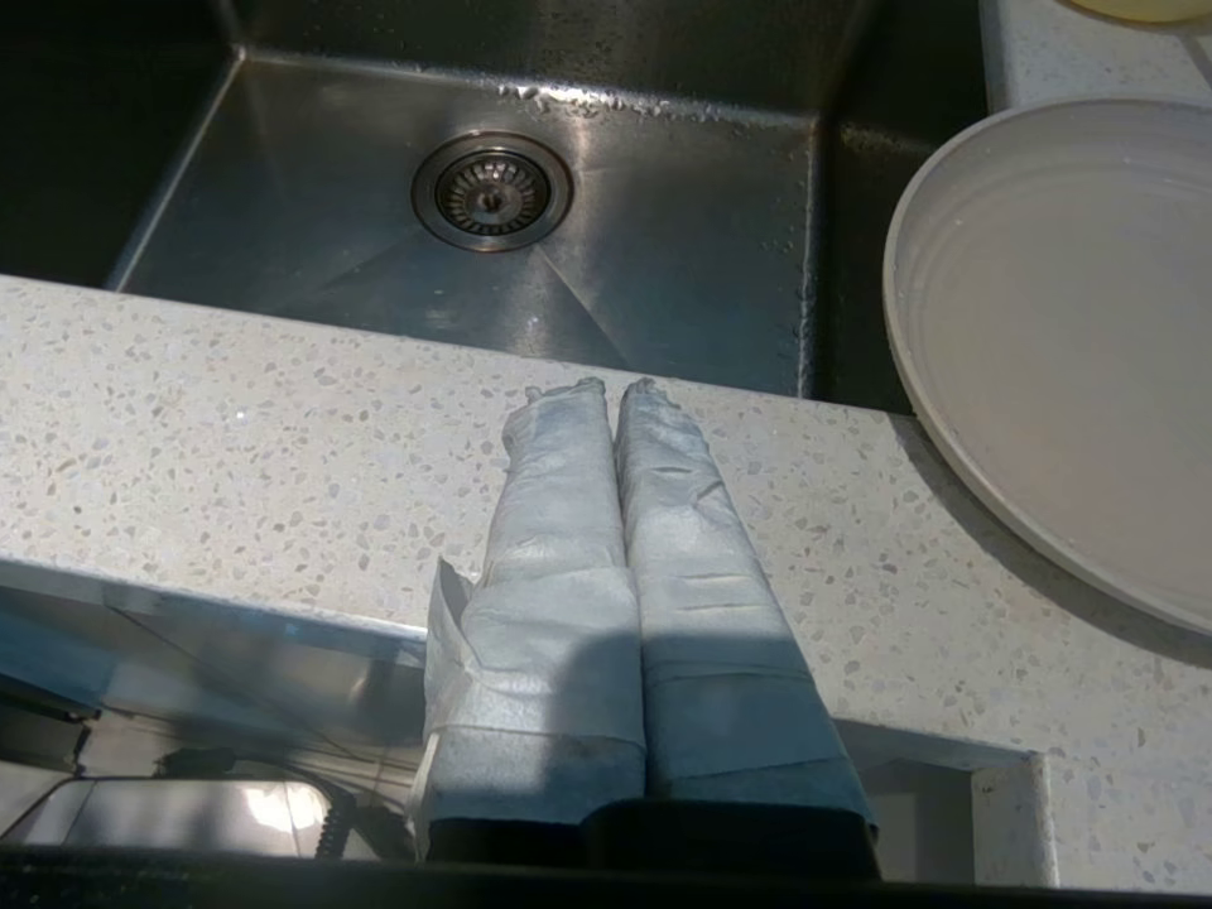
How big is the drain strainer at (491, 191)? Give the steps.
Physical size ≈ 11.2 cm
Endpoints: (413, 191), (570, 191)
Size in pixels = 570 - 413 = 157 px
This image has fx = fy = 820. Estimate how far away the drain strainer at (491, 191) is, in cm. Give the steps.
Depth = focal length × physical size / size in pixels = 820 × 11.2 / 157 = 58.5 cm
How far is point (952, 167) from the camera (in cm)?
25.6
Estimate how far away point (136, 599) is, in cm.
24.3
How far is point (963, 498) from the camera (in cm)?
24.4
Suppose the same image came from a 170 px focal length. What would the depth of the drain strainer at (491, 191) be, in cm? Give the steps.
Depth = focal length × physical size / size in pixels = 170 × 11.2 / 157 = 12.1 cm
